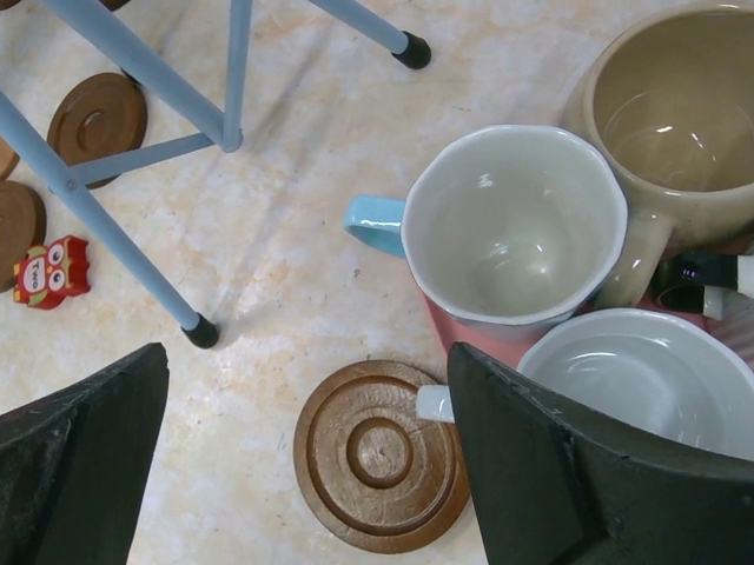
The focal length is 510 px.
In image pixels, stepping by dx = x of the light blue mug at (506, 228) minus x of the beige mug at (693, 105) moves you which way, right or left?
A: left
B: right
A
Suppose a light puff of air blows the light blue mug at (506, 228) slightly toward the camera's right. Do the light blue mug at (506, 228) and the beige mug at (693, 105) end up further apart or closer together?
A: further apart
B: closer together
B
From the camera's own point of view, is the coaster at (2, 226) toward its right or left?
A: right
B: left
B
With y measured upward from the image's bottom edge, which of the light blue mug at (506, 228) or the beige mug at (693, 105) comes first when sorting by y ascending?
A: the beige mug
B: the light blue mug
B
